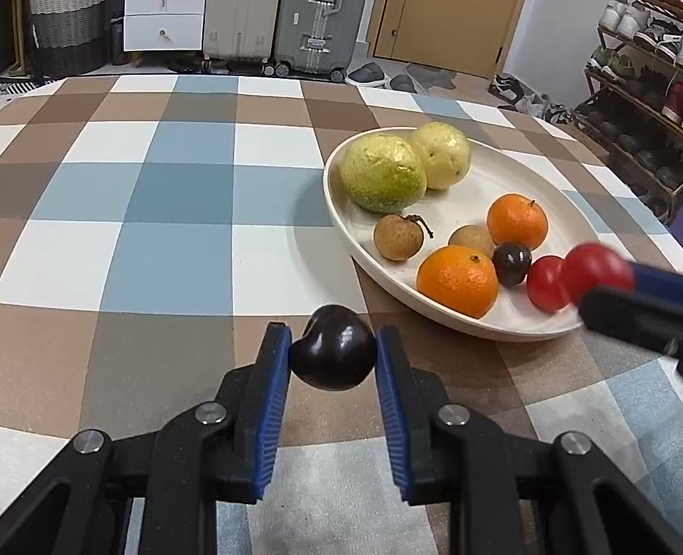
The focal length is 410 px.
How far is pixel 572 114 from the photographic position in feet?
5.597

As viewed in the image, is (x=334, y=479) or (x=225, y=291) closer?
(x=334, y=479)

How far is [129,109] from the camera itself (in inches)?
12.75

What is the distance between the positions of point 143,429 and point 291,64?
1891 millimetres

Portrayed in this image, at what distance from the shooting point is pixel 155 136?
30.0cm

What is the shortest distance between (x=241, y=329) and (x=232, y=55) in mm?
1833

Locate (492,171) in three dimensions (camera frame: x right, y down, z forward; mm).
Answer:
(139, -94, 344)

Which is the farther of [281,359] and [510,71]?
[510,71]

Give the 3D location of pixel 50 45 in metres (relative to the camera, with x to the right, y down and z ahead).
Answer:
(-1.398, -1.058, 1.329)

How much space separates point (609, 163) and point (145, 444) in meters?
2.052

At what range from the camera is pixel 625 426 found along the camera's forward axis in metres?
0.194

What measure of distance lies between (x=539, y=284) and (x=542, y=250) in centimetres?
5.6

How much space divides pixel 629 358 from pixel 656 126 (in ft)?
6.187

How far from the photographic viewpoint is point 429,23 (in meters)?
2.096

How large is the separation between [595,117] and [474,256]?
76.64 inches

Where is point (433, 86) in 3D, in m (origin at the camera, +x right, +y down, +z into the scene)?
(0.510, -1.030, 2.003)

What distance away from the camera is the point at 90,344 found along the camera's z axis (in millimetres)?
171

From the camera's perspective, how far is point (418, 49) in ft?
7.281

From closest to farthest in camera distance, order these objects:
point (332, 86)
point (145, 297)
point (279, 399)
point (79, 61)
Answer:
point (279, 399)
point (145, 297)
point (332, 86)
point (79, 61)

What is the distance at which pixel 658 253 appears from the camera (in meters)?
0.355

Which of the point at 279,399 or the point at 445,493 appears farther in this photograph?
the point at 279,399

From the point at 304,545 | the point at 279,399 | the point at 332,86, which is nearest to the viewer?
the point at 279,399

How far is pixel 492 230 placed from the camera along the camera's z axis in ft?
0.929
